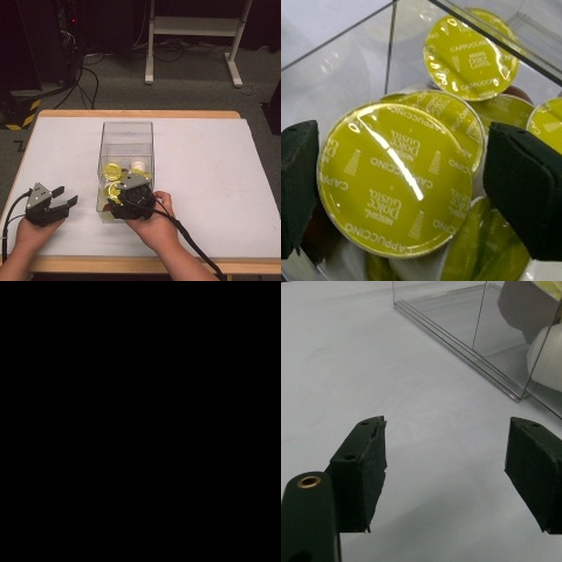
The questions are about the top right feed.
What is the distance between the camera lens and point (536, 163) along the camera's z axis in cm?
7.6

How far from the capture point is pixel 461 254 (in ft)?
0.39

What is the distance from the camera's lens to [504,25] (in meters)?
0.17

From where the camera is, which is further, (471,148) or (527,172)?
(471,148)

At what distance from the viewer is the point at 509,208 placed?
86 mm

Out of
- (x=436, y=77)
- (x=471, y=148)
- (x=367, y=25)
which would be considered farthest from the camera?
(x=367, y=25)

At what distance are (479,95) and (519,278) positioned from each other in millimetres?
90

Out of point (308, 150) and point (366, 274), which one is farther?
point (366, 274)

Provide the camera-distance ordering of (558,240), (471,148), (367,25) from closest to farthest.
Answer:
(558,240)
(471,148)
(367,25)

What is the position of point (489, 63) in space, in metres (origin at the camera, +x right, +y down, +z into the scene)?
(0.036, -0.042, 0.166)

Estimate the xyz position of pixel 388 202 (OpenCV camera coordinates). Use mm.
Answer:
(-10, 18, 88)

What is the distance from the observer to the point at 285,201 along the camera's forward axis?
0.205 ft

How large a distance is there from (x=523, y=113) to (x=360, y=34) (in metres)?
0.16

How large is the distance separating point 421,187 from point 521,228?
0.03 meters

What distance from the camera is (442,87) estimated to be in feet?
0.52

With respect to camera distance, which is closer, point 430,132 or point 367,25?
point 430,132

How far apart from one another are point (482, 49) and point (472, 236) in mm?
99

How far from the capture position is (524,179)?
0.08 m

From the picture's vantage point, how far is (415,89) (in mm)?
154

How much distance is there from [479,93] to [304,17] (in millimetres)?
188

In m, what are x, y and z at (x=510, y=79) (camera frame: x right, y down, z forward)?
(0.047, -0.033, 0.167)

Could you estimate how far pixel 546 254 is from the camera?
76 millimetres

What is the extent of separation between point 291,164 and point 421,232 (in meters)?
0.05
